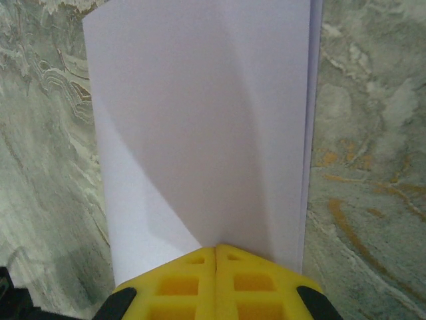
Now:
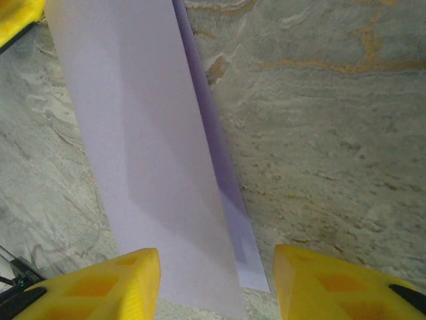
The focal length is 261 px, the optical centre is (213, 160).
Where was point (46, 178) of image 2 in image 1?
[60, 243]
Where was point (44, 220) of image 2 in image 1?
[41, 270]
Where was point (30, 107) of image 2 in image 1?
[68, 172]
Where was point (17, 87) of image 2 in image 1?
[58, 142]
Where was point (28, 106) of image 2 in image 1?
[65, 169]
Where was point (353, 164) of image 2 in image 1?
out of view
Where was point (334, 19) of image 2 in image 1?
out of view
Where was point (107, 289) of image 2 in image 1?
on the gripper
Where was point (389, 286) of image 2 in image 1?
on the gripper
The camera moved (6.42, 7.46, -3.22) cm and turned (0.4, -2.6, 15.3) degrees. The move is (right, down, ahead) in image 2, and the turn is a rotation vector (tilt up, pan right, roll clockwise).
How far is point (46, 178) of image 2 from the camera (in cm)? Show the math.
In image 1: (60, 243)
Lens distortion: small
Without the rotation = (60, 243) rotated by (-0.4, 2.6, -15.3) degrees = (102, 278)
Shift in y = 278 - 178 = 100 px
Pixels from centre = 278 - 160 = 118 px
Depth = (focal length · move down - pixels from centre · move ahead) / shift = (261 · 7.46 - 118 · (-3.22)) / 100 = (1947.06 - (-379.96)) / 100 = 2327.02 / 100 = 23.3 cm
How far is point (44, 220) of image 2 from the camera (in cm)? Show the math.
In image 1: (41, 270)
Lens distortion: small
Without the rotation = (41, 270) rotated by (-0.4, 2.6, -15.3) degrees = (91, 308)
Shift in y = 308 - 220 = 88 px
Pixels from centre = 308 - 160 = 148 px
Depth = (focal length · move down - pixels from centre · move ahead) / shift = (261 · 7.46 - 148 · (-3.22)) / 88 = (1947.06 - (-476.56)) / 88 = 2423.62 / 88 = 27.5 cm
